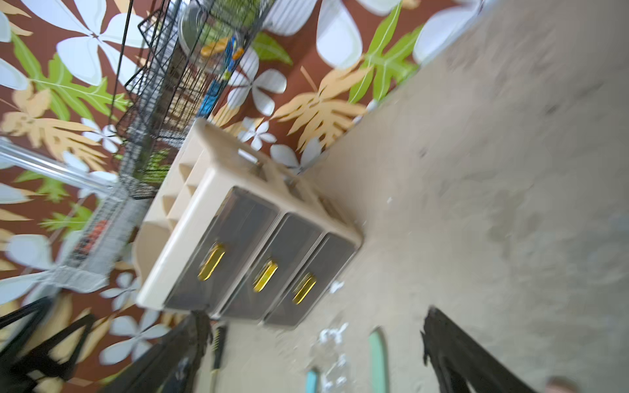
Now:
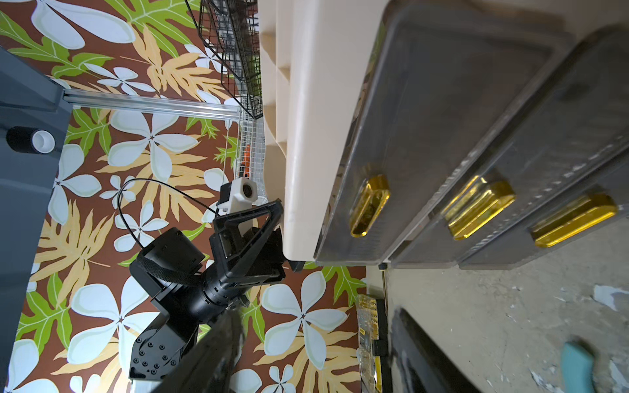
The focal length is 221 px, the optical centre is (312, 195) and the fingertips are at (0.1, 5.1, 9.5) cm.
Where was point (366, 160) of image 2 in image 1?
[216, 235]
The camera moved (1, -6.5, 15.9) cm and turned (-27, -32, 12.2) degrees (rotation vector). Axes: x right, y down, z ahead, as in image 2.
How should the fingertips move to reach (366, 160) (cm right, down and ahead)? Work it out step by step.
Same point in image 1: (216, 235)
Lens distortion: small, but non-square pixels can throw off triangulation
Depth by eye ≈ 10.9 cm
Right of the camera = (x - centre x) * depth / focal length = (366 - 312) * 10.9 / 221 = 2.7 cm
Down from the camera = (y - centre y) * depth / focal length = (160 - 195) * 10.9 / 221 = -1.7 cm
From the fingertips = (right, down, depth) - fingertips = (2.7, -1.7, 10.9) - (0.1, 5.1, 9.5) = (2.6, -6.8, 1.4) cm
Would closing now pinch that exact spot? no
